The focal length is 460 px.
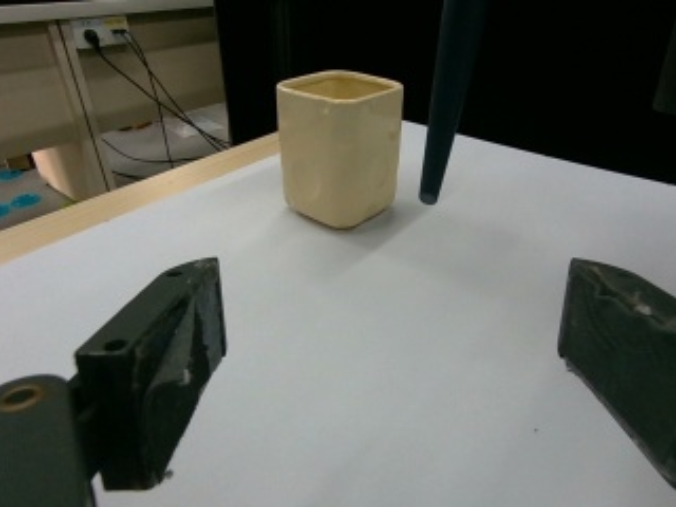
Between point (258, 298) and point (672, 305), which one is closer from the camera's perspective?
point (672, 305)

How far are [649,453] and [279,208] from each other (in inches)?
14.76

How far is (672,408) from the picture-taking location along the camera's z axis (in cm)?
6.9

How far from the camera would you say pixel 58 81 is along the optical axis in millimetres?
1411

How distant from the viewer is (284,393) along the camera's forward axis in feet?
0.820

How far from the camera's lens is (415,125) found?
0.631 m

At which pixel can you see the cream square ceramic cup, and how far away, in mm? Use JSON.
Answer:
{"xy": [339, 144], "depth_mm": 345}

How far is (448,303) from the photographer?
1.032 feet

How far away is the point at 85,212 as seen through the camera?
43.6 centimetres

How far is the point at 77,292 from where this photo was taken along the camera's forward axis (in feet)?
1.055

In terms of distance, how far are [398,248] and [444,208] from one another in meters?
0.088

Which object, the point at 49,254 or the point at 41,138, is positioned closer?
the point at 49,254

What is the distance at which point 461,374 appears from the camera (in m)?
0.261

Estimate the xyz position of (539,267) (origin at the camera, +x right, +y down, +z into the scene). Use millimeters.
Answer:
(158, 11, 351)

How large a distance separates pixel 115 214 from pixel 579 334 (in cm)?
42.5

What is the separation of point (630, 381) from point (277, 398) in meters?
0.198

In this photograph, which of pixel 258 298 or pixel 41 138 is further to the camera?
pixel 41 138

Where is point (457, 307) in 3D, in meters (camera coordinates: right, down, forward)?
(0.082, 0.037, 0.310)
